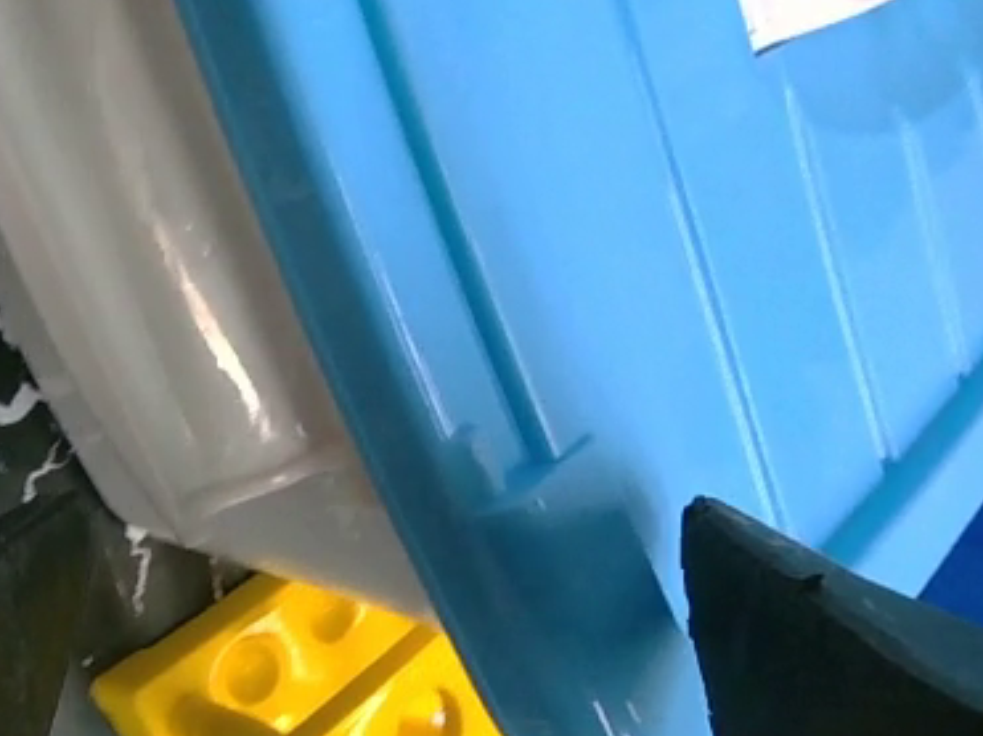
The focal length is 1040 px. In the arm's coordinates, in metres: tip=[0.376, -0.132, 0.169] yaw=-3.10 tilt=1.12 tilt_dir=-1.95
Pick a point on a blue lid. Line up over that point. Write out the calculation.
Blue lid: at (618, 266)
Going straight down, the gripper lands at: (377, 522)
Offset right in the image: about 0.024 m
Offset up in the image: about 0.037 m
Image right, in the arm's axes = (cos(yaw), sin(yaw)) = (cos(-3.10), sin(-3.10)) = (-0.999, -0.042)
Image up, in the arm's axes = (-sin(yaw), cos(yaw)) = (0.042, -0.999)
Move = offset right * image right + offset up * image up = 0.024 * (-0.999, -0.042) + 0.037 * (0.042, -0.999) = (-0.022, -0.038) m
New position = tip + move = (0.376, -0.132) + (-0.022, -0.038) = (0.354, -0.170) m
Distance to move = sqrt((-0.022)^2 + (-0.038)^2) = 0.044 m
Lined up already (within 0.02 m)? 0.044 >= 0.02, so no
